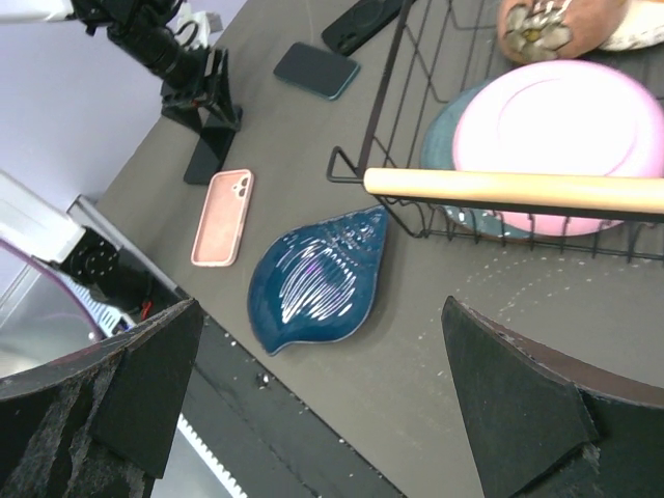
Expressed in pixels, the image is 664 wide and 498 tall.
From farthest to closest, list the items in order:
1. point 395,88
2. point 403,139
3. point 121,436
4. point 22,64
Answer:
point 22,64
point 395,88
point 403,139
point 121,436

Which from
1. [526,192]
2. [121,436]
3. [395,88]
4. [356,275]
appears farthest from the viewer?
[395,88]

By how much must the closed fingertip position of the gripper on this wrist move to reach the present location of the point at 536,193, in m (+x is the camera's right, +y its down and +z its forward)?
(0.124, -0.055, 0.089)

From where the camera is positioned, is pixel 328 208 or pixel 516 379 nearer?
pixel 516 379

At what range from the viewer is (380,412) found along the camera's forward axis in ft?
1.383

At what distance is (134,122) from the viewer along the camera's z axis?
79.7cm

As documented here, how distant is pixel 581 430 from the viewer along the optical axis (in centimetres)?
6.9

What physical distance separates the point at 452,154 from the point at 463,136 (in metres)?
0.020

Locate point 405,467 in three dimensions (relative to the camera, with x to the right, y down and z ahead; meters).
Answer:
(0.071, 0.210, 0.393)

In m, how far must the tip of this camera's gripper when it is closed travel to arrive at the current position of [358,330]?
0.323

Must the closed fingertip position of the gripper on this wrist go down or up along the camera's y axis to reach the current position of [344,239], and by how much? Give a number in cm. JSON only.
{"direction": "up", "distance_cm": 3.6}

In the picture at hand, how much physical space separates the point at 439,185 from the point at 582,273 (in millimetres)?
224

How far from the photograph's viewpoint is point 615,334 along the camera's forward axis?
1.188ft

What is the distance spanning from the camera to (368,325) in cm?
46.0

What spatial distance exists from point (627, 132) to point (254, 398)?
472mm

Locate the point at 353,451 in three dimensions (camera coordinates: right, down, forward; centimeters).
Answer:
(2.2, 20.6, 41.7)

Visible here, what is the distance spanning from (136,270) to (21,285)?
336mm

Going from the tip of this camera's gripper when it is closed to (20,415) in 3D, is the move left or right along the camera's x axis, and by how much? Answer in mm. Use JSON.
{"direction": "left", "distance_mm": 44}

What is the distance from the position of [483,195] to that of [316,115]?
409 millimetres

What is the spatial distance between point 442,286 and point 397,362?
9.5 cm

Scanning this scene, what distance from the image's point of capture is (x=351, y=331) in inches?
17.02

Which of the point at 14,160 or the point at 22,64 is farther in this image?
the point at 14,160

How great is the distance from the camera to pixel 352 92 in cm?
59.4

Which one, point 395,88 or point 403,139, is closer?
point 403,139

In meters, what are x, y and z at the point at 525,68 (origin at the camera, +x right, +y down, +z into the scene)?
(0.204, -0.193, 0.423)

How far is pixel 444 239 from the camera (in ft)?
1.508

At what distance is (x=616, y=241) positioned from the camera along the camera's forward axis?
38.6 centimetres
